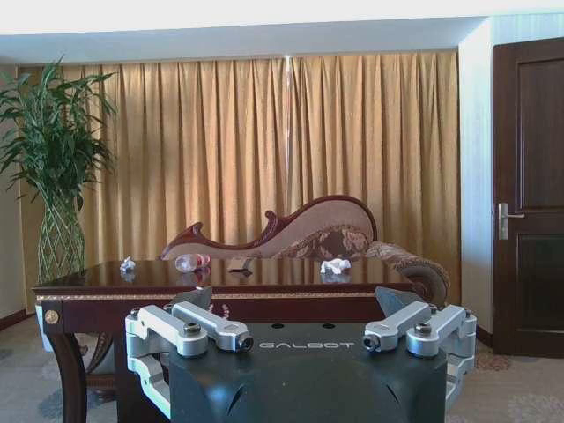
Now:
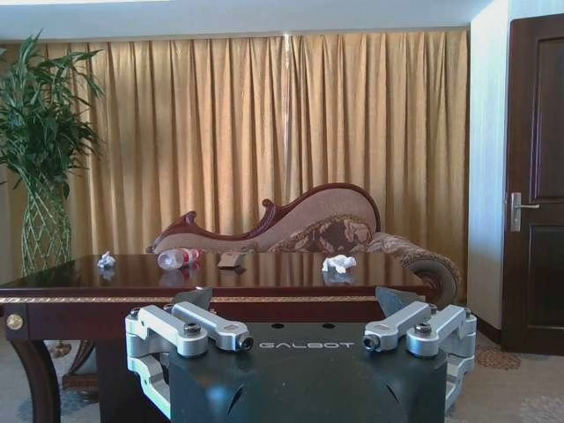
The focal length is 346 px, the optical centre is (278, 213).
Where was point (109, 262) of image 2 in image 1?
[130, 266]
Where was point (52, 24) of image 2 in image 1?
[70, 49]
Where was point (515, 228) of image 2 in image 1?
[503, 237]
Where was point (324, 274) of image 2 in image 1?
[322, 275]
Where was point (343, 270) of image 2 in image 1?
[338, 271]
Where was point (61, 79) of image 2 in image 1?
[77, 100]
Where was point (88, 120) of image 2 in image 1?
[101, 137]
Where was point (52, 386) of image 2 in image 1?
[81, 378]
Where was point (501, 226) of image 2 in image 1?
[490, 235]
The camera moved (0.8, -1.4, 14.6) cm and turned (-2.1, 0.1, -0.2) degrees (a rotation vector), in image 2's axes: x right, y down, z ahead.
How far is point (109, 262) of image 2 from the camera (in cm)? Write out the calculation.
Match in image 1: (130, 266)
Lens distortion: small
With the camera's turn undone = (130, 266) rotated by (2.1, -0.1, 0.2) degrees = (130, 253)
Parallax in x = 130 - 109 = 21 px
Pixels from centre = 130 - 278 = -148 px
Depth = (focal length * move right - pixels from centre * move ahead) / parallax = (346 * 0.8 - (-148) * 14.6) / 21 = (276.8 - (-2160.8)) / 21 = 2437.6 / 21 = 116.1 cm
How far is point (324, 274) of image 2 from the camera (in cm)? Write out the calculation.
Match in image 1: (322, 275)
Lens distortion: small
With the camera's turn undone = (322, 275) rotated by (2.1, -0.1, 0.2) degrees = (321, 262)
Parallax in y = 262 - 274 = -12 px
Pixels from centre = 262 - 213 = 49 px
Depth = (focal length * move down - pixels from centre * move ahead) / parallax = (346 * (-1.4) - 49 * 14.6) / (-12) = (-484.4 - 715.4) / (-12) = -1199.8 / (-12) = 100.0 cm
